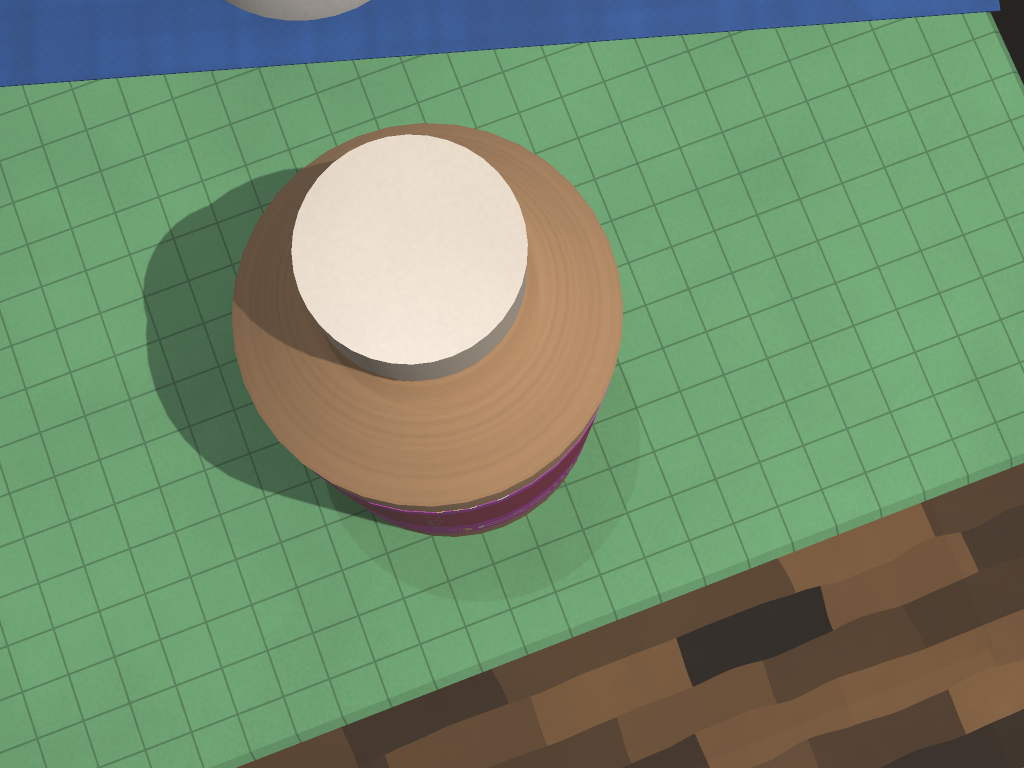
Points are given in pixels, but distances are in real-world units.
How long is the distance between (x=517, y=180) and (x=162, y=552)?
13.4 centimetres

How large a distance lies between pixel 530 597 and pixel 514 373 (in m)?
0.109

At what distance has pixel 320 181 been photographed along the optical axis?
185mm

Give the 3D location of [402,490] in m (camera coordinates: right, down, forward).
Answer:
(-0.016, 0.016, 0.214)

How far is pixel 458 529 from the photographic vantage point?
27.7 cm

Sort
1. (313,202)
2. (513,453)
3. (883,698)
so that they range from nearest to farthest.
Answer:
(313,202)
(513,453)
(883,698)

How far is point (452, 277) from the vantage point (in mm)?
183

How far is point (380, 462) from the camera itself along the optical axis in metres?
0.210

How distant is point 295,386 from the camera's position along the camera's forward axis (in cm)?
20.9

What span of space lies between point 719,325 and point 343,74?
99 millimetres

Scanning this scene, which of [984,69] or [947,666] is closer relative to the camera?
[984,69]

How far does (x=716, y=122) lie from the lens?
0.317m

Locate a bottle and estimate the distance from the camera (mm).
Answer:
[430, 325], 182 mm

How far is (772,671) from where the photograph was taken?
969mm

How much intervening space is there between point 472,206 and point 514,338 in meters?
0.023

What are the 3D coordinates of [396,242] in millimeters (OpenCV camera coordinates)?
(-15, -18, 183)

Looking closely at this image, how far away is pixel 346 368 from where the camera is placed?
7.83 inches

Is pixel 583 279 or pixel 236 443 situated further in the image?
pixel 236 443
